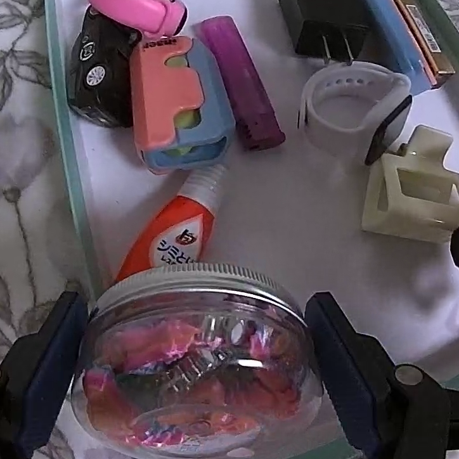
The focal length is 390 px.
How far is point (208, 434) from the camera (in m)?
0.085
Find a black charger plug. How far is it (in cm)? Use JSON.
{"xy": [322, 13], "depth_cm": 17.3}
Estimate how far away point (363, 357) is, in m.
0.078
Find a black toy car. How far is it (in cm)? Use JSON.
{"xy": [97, 67], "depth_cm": 16.2}
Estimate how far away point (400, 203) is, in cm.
14.6
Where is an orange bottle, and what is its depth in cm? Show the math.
Pixel: (170, 238)
Opposite edges: (156, 213), (203, 250)
Span in pixels = sqrt((203 - 156)^2 + (250 - 213)^2) = 60 px
Actual span ≈ 2.4 cm
Distance from the camera = focal length * actual span / span in pixels = 390 * 2.4 / 60 = 15.6 cm
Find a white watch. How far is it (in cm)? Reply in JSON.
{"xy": [354, 99], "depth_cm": 19.3}
